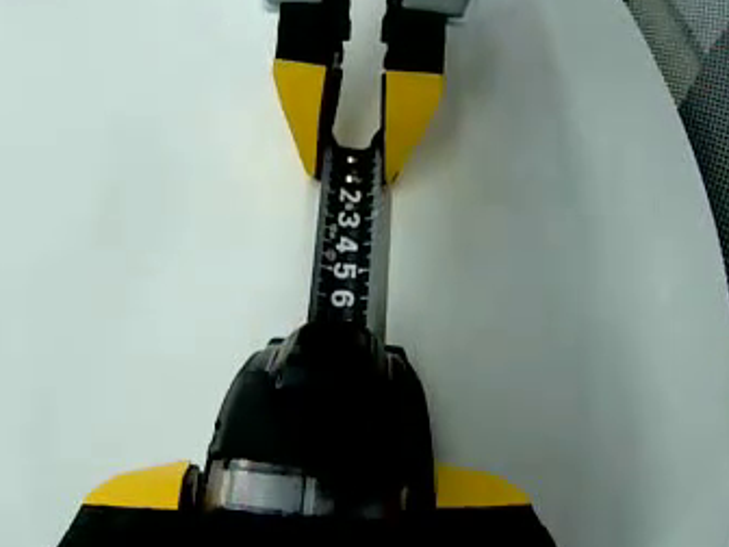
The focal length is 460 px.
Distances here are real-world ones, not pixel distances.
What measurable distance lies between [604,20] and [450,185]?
195 millimetres

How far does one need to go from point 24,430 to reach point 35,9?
12.38 inches

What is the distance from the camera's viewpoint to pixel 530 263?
0.189 meters

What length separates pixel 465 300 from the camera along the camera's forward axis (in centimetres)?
18.3

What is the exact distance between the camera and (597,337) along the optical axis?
18.0 cm

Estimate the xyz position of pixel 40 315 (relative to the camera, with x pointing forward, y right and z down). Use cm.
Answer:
(17.0, -14.5, 2.1)

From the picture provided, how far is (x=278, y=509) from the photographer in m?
0.077

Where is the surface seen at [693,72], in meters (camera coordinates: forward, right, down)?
(0.246, 0.242, -0.140)

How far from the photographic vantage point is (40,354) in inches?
6.44

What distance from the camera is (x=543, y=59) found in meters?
0.233

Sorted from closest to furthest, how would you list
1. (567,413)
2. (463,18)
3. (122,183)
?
1. (463,18)
2. (567,413)
3. (122,183)

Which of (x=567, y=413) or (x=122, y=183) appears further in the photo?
(x=122, y=183)

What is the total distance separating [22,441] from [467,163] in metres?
0.238

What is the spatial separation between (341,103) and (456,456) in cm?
16.6

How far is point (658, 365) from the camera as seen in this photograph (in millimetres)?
176

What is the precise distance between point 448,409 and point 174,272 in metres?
0.123

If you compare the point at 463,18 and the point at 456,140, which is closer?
the point at 463,18

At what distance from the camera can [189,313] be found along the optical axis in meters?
0.175

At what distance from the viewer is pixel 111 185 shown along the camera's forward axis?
19.4 cm

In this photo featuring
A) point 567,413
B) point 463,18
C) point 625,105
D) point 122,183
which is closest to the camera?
point 463,18

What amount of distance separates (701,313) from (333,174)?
19.4 cm

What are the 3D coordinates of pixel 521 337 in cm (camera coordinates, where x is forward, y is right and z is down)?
(17.8, 6.4, 2.6)

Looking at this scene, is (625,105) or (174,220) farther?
(625,105)
